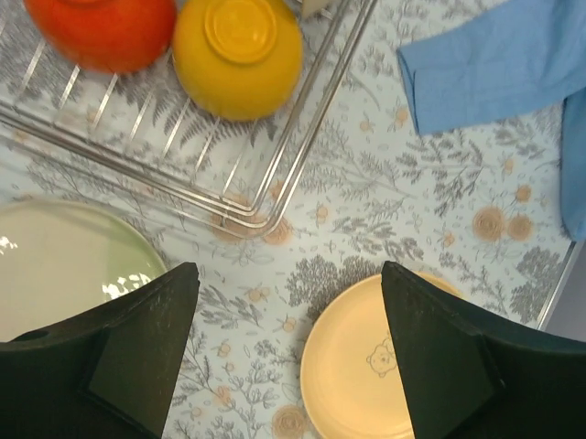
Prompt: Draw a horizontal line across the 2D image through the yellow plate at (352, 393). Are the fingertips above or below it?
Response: above

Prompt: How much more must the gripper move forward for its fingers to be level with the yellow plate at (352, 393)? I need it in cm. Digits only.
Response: 2.4

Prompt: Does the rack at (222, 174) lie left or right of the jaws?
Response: left

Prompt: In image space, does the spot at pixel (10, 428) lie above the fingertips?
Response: no

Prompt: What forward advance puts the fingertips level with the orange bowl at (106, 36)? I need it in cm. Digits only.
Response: 18.0

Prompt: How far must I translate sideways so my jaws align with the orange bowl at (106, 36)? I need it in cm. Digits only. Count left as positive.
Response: +13.1

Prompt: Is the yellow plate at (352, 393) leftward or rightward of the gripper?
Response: right

